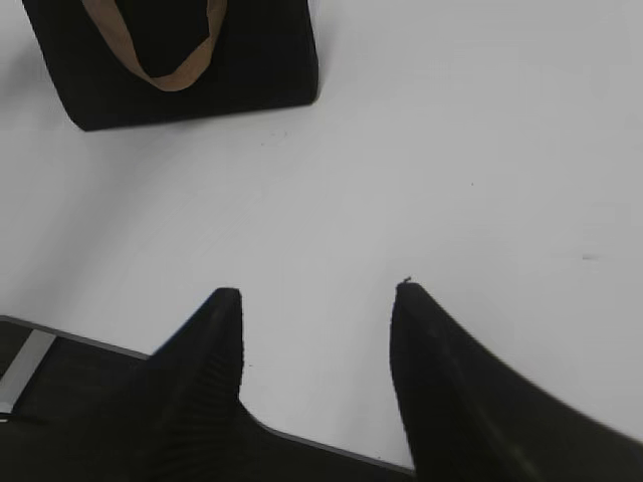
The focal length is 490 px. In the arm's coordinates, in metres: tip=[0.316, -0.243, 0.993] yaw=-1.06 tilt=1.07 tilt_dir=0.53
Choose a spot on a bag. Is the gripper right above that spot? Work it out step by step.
Bag: pixel (251, 50)
Where the gripper would land: (331, 467)
Offset right in the image ≈ -0.052 m
Offset up in the image ≈ 0.298 m
Image right, in the arm's axes = (cos(yaw), sin(yaw)) = (cos(-1.06), sin(-1.06)) = (0.489, -0.872)
Image up, in the arm's axes = (-sin(yaw), cos(yaw)) = (0.872, 0.489)
Move = offset right × image right + offset up × image up = -0.052 × (0.489, -0.872) + 0.298 × (0.872, 0.489) = (0.234, 0.191) m
Target = tip + move = (0.316, -0.243) + (0.234, 0.191) = (0.550, -0.052) m
Distance to move = √(0.234² + 0.191²) = 0.302 m
Lined up (within 0.02 m)? 0.302 ≥ 0.02, so no
